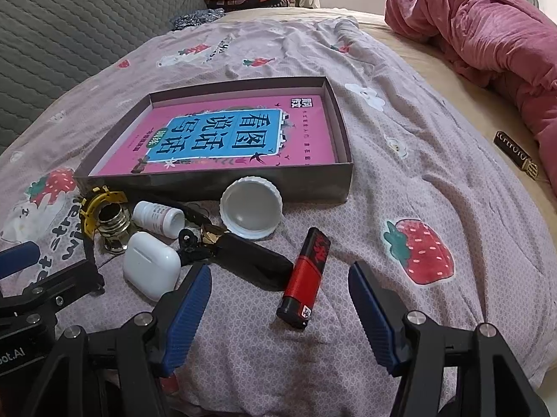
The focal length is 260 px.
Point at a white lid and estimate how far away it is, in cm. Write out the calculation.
Location: (250, 209)
Endpoints: (219, 207), (281, 209)
Size in pixels = √((281 - 219)² + (209 - 207)²) = 62 px
Real size ≈ 5.2 cm
Depth = focal length · real size / size in pixels = 260 · 5.2 / 62 = 21.8 cm
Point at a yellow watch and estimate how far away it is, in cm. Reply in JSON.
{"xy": [93, 207], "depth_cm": 21.0}
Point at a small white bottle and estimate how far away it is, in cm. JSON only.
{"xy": [157, 218], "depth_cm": 20.9}
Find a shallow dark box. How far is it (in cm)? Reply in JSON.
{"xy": [344, 173], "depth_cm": 21.3}
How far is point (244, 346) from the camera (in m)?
0.152
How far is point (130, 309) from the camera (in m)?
0.169
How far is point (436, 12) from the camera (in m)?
0.549
